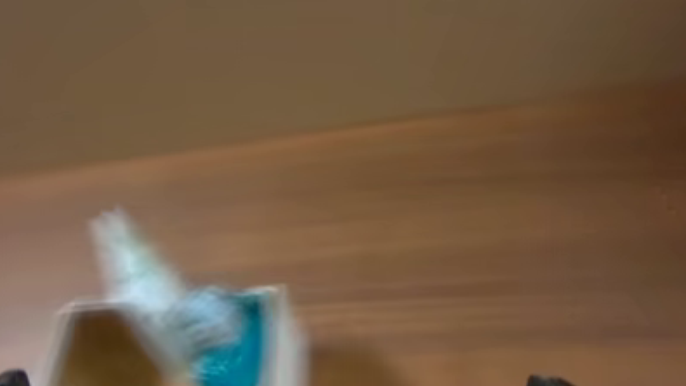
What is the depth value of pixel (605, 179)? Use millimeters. It's roughly 570 millimeters from the lens.
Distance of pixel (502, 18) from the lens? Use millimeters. It's roughly 566 millimeters from the lens.
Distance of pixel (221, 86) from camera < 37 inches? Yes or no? yes
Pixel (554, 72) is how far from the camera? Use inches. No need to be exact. Close to 24 inches.
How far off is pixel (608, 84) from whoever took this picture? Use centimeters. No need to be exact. Somewhere near 64 centimeters.
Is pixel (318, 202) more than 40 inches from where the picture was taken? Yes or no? no
